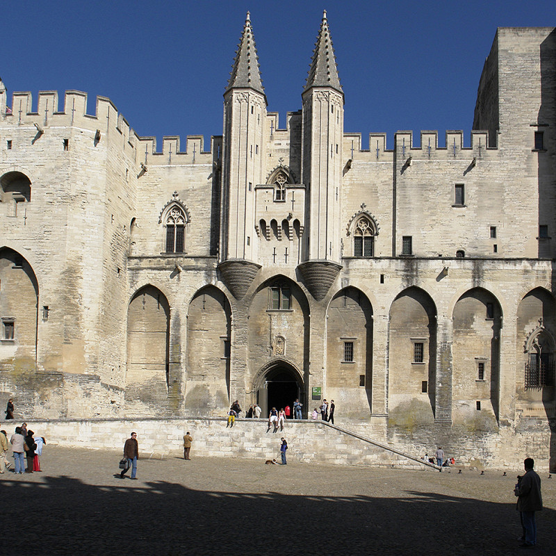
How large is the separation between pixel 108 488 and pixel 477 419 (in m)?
19.4

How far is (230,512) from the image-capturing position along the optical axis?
749 inches

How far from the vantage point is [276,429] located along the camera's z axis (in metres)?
30.8

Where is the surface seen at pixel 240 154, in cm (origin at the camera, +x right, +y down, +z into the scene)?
(-169, -551, 3756)

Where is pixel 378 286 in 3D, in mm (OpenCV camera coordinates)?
(4388, 380, 36750)

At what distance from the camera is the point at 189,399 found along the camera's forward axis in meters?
36.9

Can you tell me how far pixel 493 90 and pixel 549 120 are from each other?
3.16 meters

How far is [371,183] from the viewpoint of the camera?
39.6 metres

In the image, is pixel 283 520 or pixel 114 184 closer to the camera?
pixel 283 520

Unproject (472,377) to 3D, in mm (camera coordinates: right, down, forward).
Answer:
(8429, 4298, 36500)

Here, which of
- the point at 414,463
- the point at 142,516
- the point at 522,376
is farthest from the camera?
the point at 522,376

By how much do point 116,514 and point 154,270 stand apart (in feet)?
66.7

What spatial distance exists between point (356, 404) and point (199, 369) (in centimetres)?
711

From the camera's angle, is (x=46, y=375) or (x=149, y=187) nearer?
(x=46, y=375)

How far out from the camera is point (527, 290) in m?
36.4

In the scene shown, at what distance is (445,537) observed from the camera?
17219mm

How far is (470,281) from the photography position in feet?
120

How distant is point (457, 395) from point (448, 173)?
34.1ft

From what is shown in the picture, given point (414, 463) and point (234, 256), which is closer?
point (414, 463)

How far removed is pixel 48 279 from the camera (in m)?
33.9

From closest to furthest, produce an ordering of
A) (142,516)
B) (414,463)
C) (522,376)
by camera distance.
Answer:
(142,516) → (414,463) → (522,376)

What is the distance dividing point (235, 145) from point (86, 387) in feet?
41.1

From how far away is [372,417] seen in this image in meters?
36.0
